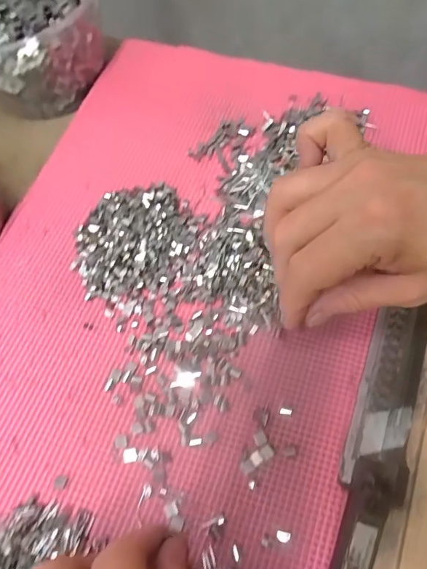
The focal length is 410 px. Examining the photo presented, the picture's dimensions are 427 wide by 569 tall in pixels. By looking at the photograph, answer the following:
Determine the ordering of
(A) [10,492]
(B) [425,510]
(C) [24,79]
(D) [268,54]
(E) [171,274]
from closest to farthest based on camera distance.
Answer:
(B) [425,510]
(A) [10,492]
(E) [171,274]
(C) [24,79]
(D) [268,54]

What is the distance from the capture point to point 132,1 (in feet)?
3.802

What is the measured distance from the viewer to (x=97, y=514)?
0.214 m

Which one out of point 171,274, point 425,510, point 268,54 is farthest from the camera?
point 268,54

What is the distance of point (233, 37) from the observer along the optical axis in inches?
44.59

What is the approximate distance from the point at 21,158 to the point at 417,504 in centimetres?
38.4

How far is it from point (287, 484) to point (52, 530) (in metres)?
0.123

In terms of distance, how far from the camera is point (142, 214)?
0.297 m

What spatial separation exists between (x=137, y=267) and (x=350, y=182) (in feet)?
0.503

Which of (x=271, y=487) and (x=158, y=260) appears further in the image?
(x=158, y=260)

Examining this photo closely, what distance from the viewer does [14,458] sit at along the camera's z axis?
9.36 inches

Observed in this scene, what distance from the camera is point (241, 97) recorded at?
382 millimetres

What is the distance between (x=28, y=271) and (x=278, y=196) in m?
0.185

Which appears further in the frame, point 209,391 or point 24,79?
point 24,79

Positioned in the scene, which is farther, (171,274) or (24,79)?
(24,79)

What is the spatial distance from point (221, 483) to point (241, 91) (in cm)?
32.0

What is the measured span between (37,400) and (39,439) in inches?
0.91

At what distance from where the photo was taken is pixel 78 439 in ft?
0.779

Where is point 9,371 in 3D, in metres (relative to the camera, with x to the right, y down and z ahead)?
(-0.122, 0.056, 0.266)

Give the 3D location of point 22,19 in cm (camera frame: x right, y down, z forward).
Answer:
(-13.1, -18.4, 34.3)

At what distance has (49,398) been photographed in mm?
253

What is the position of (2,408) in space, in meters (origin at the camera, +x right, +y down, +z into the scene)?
(-0.122, 0.076, 0.254)

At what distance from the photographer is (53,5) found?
1.132ft
